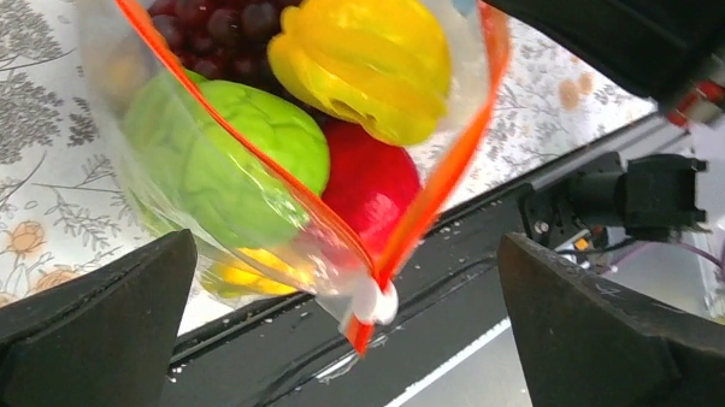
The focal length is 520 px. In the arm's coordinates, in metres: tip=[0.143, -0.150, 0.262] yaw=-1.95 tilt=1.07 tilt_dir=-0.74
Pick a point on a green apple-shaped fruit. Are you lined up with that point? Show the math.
Green apple-shaped fruit: pixel (212, 182)
Going straight down, the gripper lands at: (276, 238)
Offset right in the image ≈ -0.020 m
Offset up in the image ≈ 0.020 m
Image right, in the arm's axes = (cos(yaw), sin(yaw)) = (cos(-1.95), sin(-1.95)) = (-0.370, -0.929)
Image up, in the arm's axes = (-sin(yaw), cos(yaw)) = (0.929, -0.370)
Move = offset right × image right + offset up × image up = -0.020 × (-0.370, -0.929) + 0.020 × (0.929, -0.370) = (0.026, 0.011) m
Goal = tip + move = (0.143, -0.150) + (0.026, 0.011) = (0.169, -0.139) m
Distance to move = √(0.026² + 0.011²) = 0.028 m
Lined up (within 0.02 m)? 0.028 ≥ 0.02, so no
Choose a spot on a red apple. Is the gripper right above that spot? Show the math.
Red apple: pixel (372, 189)
Going straight down, the gripper lands at: (276, 238)
Offset right in the image ≈ 0.058 m
Offset up in the image ≈ 0.021 m
Image right, in the arm's axes = (cos(yaw), sin(yaw)) = (cos(-1.95), sin(-1.95)) = (-0.370, -0.929)
Image up, in the arm's axes = (-sin(yaw), cos(yaw)) = (0.929, -0.370)
Move = offset right × image right + offset up × image up = 0.058 × (-0.370, -0.929) + 0.021 × (0.929, -0.370) = (-0.002, -0.062) m
Goal = tip + move = (0.143, -0.150) + (-0.002, -0.062) = (0.141, -0.212) m
Distance to move = √((-0.002)² + (-0.062)²) = 0.062 m
Lined up (within 0.02 m)? 0.062 ≥ 0.02, so no
